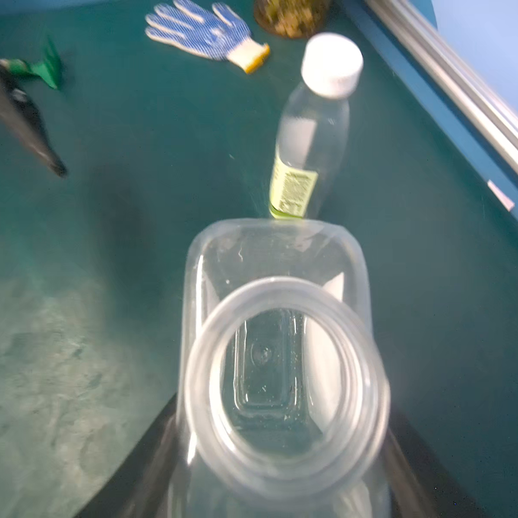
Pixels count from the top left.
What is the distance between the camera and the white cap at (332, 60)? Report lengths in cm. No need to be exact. 20 centimetres
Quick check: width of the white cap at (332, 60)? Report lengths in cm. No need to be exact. 4 centimetres
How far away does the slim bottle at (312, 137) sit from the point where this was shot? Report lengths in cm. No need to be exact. 24 centimetres
